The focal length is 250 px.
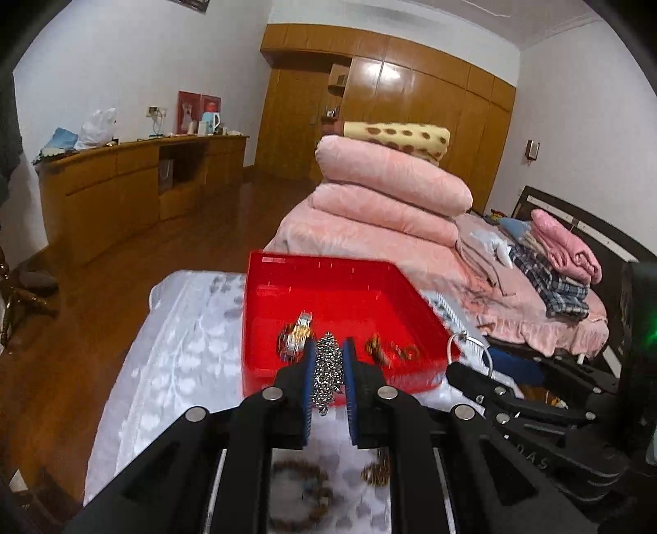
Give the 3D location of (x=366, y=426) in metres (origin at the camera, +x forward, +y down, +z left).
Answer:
(0.068, 0.045, -0.011)

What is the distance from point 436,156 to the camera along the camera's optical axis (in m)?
0.911

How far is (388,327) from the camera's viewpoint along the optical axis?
0.393 metres

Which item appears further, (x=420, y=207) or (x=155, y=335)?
(x=420, y=207)

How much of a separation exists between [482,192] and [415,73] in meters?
1.866

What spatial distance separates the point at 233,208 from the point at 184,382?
2.105 meters

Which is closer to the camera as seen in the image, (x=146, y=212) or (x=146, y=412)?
(x=146, y=412)

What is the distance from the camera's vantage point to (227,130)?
2.115 metres

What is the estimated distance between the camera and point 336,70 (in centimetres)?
255.8

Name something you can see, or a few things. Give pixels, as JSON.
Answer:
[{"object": "silver chain", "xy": [328, 376]}]

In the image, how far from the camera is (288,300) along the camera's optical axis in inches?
15.73

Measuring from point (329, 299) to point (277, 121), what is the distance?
3.851 metres

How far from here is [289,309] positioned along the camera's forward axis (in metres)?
0.380

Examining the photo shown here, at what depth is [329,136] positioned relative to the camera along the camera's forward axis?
2.858 ft

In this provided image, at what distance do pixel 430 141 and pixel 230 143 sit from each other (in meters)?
2.045

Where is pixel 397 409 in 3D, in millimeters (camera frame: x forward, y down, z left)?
(69, 40, -21)

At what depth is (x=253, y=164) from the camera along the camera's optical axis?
3591 millimetres
